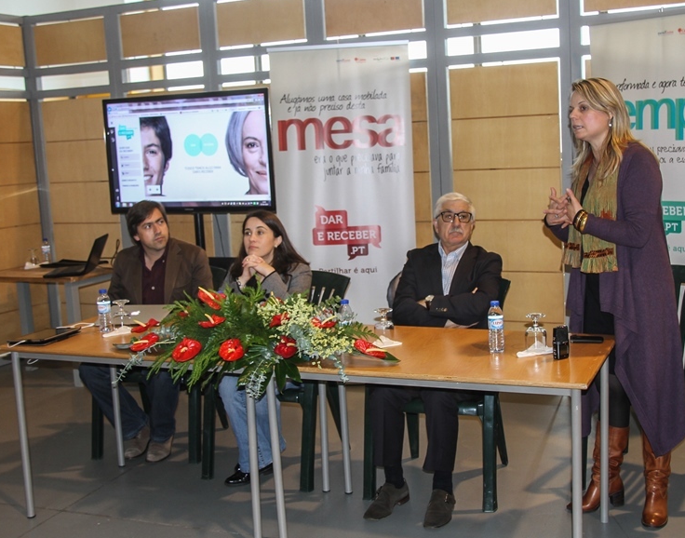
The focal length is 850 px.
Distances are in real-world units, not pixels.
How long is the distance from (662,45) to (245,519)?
11.0 feet

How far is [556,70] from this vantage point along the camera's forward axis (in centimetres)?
517

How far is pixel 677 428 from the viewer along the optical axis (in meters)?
3.25

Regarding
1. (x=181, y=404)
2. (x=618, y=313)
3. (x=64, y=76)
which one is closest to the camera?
(x=618, y=313)

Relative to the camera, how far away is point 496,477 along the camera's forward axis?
12.0ft

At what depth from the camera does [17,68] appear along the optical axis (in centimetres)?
657

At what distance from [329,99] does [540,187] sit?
1.45 m

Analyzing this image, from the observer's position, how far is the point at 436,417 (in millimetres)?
3418

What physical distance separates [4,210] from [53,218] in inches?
15.0

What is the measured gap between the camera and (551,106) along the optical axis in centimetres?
520

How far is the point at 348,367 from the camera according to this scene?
10.2 feet

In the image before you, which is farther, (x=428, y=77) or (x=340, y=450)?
(x=428, y=77)

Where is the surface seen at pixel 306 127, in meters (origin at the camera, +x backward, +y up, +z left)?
(-5.49, 0.92, 0.23)

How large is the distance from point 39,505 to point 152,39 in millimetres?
3582

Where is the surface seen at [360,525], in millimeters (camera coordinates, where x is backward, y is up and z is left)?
(-3437, -1044, -74)

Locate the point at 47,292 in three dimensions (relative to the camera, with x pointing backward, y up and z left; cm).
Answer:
(-682, -19, 237)

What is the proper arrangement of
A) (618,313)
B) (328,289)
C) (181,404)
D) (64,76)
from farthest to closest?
(64,76), (181,404), (328,289), (618,313)

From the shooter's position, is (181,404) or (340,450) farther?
(181,404)

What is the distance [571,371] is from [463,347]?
543 millimetres

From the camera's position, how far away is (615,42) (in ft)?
15.8

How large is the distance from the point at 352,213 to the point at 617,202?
2.46 m

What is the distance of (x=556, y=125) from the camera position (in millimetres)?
5207

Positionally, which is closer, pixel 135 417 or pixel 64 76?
pixel 135 417
